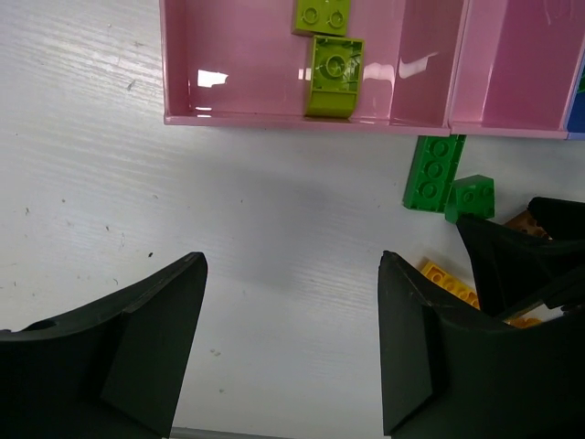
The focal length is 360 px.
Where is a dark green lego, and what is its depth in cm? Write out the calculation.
Pixel: (437, 155)
Opposite edges: (411, 165), (454, 176)
Apparent size = sqrt((454 - 411)^2 + (176 - 165)^2) = 44 px
Actual size: about 3.5 cm
Depth = focal length * actual size / apparent size = 360 * 3.5 / 44 = 28.6 cm
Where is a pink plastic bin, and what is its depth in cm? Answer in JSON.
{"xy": [523, 46], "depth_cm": 23.3}
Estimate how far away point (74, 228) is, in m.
0.250
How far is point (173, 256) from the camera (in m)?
0.268
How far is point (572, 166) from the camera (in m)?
0.299
